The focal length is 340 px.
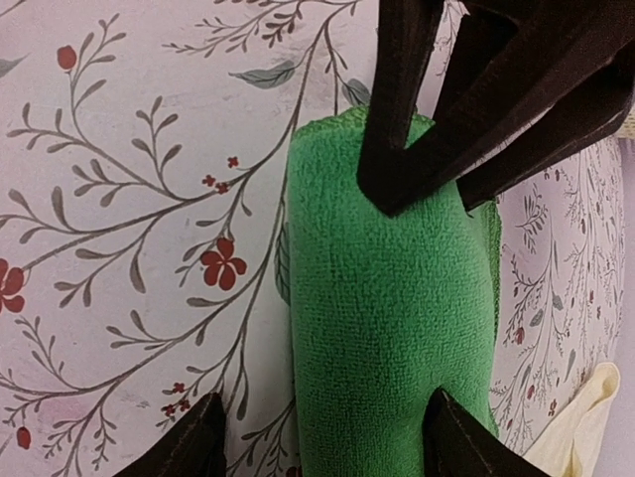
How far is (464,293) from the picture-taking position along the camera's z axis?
8.6 cm

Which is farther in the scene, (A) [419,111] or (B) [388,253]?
(A) [419,111]

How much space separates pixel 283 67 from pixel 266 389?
119mm

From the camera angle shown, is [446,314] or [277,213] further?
[277,213]

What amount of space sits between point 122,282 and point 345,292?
0.215ft

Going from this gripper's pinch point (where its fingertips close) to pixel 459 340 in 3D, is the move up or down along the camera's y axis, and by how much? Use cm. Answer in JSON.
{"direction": "up", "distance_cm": 2.3}

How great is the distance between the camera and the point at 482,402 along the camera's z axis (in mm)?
92

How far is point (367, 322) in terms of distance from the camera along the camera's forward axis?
0.085 m

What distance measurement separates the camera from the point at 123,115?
91mm

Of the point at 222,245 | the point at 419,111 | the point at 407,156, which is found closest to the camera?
the point at 407,156

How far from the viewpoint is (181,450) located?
62mm

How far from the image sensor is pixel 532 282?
195mm

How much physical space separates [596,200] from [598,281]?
9.2 centimetres

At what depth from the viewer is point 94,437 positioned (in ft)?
0.254

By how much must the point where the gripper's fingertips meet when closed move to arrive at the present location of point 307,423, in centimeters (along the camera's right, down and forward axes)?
(-0.5, 0.6, 0.2)

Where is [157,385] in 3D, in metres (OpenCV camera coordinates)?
(-0.050, 0.046, 0.090)

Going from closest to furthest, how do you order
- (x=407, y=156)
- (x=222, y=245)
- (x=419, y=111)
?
1. (x=407, y=156)
2. (x=222, y=245)
3. (x=419, y=111)

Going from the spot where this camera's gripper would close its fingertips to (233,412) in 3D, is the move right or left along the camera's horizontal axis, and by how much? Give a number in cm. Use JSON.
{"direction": "left", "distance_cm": 3.0}

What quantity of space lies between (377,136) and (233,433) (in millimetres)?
104

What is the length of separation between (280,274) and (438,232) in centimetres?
5.4

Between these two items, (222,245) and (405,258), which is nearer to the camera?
(405,258)

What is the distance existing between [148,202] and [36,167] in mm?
40

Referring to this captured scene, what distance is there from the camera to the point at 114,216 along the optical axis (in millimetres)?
89

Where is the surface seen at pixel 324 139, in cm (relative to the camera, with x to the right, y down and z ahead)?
(0.2, -2.8, 9.5)

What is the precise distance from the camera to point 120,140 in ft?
0.298

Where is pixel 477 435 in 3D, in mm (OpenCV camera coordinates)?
(37, 46, 63)

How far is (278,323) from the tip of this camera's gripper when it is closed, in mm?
33
